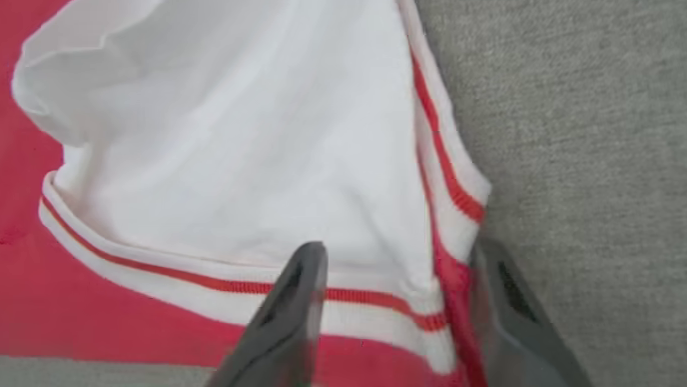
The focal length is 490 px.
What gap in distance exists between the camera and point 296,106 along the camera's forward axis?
0.140 meters

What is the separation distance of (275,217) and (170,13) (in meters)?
0.076

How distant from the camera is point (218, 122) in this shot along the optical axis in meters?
0.163

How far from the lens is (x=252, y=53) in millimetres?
160

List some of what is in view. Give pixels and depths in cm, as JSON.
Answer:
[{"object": "white sleeve", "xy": [233, 111], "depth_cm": 15.9}]

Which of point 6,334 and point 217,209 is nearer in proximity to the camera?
point 217,209

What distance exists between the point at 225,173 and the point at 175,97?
0.037 m

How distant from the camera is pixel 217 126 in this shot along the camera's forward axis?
0.533 ft

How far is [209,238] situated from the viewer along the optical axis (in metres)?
0.161

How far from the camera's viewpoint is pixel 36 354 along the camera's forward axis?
8.68 inches

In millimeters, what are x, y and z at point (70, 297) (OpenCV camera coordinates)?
(-104, 39, 198)

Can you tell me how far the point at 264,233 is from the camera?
0.490 ft

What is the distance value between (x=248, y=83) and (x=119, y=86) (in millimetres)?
48

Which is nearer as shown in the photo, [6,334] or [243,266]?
[243,266]

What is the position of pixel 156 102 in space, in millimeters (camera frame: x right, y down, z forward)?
(-64, -32, 174)

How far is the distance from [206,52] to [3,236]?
13.3cm

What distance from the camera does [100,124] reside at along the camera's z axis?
0.595 ft
